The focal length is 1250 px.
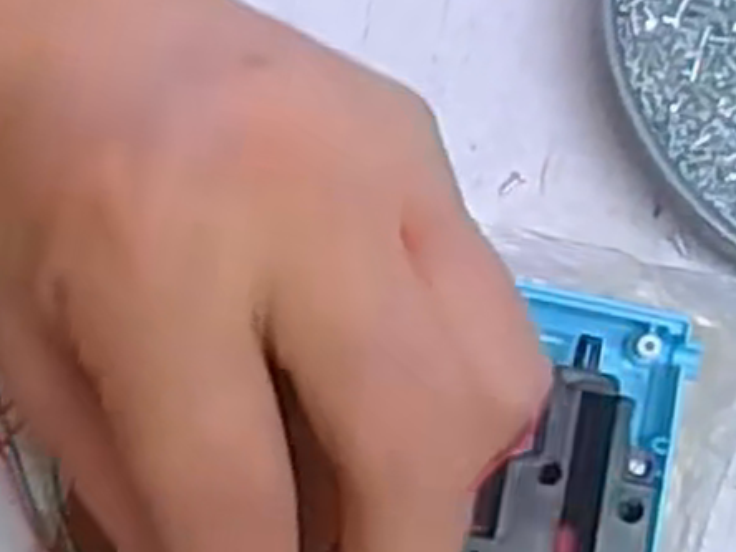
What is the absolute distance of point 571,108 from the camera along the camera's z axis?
0.305m

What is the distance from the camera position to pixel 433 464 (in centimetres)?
17.9

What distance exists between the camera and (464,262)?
0.190m

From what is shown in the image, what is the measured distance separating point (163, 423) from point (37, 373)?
3.8 cm

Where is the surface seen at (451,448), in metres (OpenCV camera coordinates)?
(0.012, 0.024, 0.179)

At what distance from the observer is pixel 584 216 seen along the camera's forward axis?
0.987ft

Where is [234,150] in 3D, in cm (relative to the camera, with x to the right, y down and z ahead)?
(-1.9, -1.8, 18.3)

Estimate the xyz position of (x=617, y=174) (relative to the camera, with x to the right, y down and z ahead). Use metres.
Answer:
(0.061, -0.025, 0.301)

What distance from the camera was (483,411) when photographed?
18.2cm

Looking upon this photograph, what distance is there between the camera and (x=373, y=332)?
17.6cm

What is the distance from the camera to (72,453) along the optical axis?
8.09 inches

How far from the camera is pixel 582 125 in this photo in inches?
11.98

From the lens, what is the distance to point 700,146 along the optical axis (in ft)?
0.939
